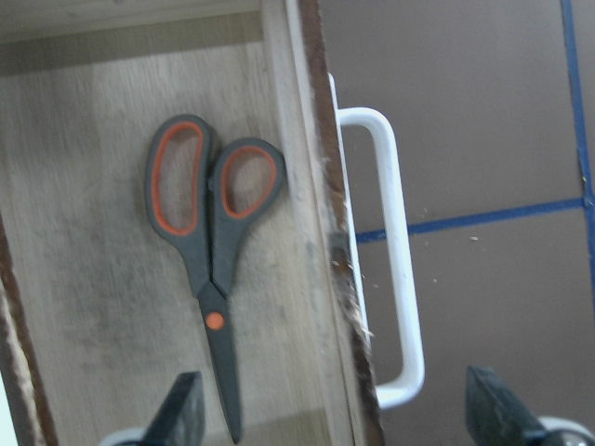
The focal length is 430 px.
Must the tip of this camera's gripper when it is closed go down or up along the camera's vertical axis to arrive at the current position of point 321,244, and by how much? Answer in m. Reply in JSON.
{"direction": "up", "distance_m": 0.047}

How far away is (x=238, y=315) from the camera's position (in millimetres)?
259

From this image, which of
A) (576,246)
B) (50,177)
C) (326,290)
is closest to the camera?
(326,290)

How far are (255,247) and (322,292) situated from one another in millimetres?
55

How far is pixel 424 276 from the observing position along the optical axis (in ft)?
1.293

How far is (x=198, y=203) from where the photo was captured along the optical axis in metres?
0.243

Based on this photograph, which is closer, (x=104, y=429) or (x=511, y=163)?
(x=104, y=429)

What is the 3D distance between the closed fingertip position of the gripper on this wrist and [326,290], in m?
0.066

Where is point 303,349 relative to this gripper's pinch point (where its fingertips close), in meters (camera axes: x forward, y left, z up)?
(0.104, 0.009, -0.019)

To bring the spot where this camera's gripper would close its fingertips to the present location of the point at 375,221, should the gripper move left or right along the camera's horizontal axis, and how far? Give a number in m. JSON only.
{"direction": "right", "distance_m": 0.056}

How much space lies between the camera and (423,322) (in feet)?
1.305

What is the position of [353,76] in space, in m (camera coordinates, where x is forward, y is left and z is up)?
(0.375, -0.048, 0.129)

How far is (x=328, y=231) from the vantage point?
0.682 feet

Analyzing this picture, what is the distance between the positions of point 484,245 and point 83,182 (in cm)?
33.2

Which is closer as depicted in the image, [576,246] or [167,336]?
[167,336]

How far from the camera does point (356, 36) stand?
37.3 centimetres

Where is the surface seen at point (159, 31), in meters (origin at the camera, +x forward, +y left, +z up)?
(0.244, 0.079, 0.110)

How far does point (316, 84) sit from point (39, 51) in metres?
0.164

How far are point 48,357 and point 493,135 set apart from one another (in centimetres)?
38.2

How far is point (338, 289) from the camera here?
0.690 ft

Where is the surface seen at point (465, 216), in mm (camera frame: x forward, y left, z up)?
(392, -151, 8)

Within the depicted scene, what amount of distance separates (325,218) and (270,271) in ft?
0.230

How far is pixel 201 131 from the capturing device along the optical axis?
24.4 cm

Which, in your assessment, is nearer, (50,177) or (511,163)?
(50,177)

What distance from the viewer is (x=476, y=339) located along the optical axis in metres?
0.402

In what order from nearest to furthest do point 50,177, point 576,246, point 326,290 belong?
1. point 326,290
2. point 50,177
3. point 576,246

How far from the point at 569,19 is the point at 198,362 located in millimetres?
423
